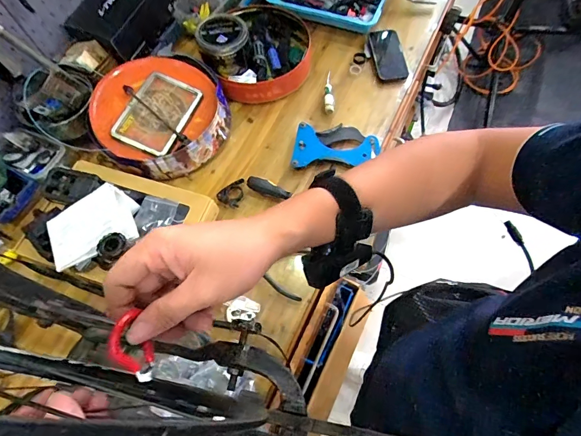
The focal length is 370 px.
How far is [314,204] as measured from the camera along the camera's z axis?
301 mm

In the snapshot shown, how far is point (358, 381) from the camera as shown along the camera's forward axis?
133.6 centimetres

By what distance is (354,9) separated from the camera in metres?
1.032

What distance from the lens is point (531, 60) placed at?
6.947ft

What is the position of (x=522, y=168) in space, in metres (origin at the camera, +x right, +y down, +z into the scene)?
(0.197, -0.042, 0.303)

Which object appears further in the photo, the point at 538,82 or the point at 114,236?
the point at 538,82

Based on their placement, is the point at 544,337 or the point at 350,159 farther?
the point at 350,159

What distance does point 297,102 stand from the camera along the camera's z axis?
0.923 meters

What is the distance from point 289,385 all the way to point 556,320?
0.206m

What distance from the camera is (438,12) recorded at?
1.112 metres

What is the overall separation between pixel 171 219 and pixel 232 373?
46.8 cm

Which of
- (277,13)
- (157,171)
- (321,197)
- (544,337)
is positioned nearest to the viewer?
(544,337)

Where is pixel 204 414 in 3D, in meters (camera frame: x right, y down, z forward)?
(-0.070, 0.161, 0.308)

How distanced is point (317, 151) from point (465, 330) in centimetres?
54.2

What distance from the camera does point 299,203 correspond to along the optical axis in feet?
0.993

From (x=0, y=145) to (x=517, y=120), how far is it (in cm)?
244.7

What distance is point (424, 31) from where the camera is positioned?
1.036 m

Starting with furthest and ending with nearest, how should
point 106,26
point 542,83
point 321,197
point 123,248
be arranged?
point 542,83 > point 106,26 > point 123,248 > point 321,197

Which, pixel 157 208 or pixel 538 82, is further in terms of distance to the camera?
pixel 538 82

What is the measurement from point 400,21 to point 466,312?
3.076 feet

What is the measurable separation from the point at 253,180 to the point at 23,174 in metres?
0.481

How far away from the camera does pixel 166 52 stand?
0.944 meters

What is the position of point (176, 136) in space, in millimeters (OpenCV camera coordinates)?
(-246, -177, 813)
